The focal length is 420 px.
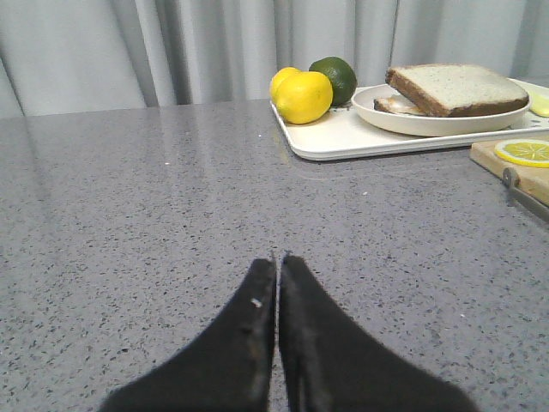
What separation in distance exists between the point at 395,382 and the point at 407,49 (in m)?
0.719

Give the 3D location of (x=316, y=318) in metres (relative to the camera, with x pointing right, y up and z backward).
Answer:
(0.008, -0.026, -0.082)

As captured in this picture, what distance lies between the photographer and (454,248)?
268 millimetres

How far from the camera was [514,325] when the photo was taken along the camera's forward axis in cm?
20.5

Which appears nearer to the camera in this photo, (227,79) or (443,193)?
(443,193)

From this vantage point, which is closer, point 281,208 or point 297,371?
point 297,371

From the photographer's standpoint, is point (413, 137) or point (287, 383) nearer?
point (287, 383)

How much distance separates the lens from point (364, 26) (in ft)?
2.233

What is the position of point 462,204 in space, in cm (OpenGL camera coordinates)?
(14.1, -1.3, -31.9)

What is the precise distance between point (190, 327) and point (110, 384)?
0.146ft

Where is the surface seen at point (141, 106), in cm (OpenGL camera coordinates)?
(-21.7, 13.2, -68.9)

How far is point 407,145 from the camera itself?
41.5cm

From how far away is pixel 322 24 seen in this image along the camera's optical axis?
66.8 cm

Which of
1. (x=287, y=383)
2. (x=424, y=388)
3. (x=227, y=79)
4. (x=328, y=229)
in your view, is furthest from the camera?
(x=227, y=79)

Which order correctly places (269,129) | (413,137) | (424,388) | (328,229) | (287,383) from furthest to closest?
1. (269,129)
2. (413,137)
3. (328,229)
4. (287,383)
5. (424,388)

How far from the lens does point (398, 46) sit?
2.289 ft

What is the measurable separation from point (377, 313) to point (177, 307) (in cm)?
10.7

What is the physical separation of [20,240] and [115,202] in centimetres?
7.5

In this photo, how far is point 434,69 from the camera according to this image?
0.495 metres

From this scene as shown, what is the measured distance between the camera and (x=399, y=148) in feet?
1.362

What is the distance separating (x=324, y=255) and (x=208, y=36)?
1.688 ft

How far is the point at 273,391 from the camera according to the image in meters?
0.198

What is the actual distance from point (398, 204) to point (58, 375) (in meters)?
0.246
